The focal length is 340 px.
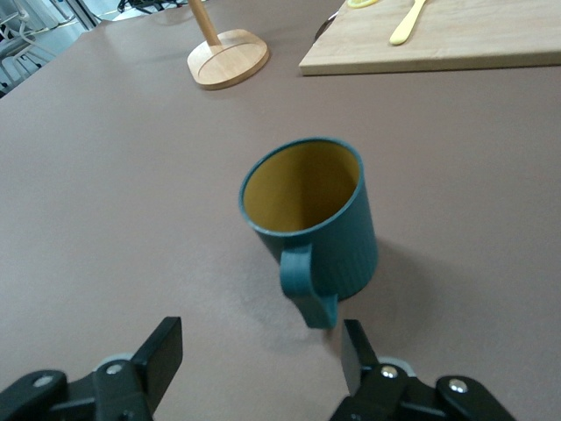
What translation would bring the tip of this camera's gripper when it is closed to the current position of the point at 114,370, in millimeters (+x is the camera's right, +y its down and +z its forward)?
(-44, -12, -56)

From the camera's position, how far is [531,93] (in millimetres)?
327

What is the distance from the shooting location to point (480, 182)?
0.932ft

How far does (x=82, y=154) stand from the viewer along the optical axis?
0.571 meters

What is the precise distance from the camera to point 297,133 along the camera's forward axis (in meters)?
0.409

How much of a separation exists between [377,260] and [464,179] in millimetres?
109

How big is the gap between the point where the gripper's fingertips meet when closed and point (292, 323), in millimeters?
102

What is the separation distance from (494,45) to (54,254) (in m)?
0.568

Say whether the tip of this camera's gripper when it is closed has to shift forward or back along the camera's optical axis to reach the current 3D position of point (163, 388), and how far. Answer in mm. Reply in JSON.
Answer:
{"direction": "back", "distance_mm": 32}

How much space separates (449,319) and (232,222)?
21.6cm

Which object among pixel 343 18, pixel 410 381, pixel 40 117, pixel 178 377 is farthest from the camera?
pixel 40 117

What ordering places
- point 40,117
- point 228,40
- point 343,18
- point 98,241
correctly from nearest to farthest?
point 98,241, point 343,18, point 228,40, point 40,117

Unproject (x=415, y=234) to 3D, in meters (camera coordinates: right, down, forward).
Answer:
(0.107, 0.017, 0.274)

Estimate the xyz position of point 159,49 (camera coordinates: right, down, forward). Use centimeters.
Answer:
(-28.7, -38.3, 78.5)

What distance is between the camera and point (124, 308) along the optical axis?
0.328 m

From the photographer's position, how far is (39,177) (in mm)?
572

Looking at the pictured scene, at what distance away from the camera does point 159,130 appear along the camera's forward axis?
21.02 inches

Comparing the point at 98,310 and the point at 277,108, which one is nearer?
the point at 98,310

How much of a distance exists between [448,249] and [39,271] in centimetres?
45.1

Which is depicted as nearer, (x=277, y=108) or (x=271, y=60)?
(x=277, y=108)

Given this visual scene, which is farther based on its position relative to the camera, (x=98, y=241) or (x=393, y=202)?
(x=98, y=241)

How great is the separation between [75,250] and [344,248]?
0.354 meters

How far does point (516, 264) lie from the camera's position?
0.234 meters

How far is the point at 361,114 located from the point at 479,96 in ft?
0.395

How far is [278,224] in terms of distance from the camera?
0.269 meters

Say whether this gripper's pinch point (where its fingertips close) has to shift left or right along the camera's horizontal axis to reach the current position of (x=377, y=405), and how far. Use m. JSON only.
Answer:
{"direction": "right", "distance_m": 0.035}

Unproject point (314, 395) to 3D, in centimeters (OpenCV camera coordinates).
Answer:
(2.1, 12.1, 22.5)
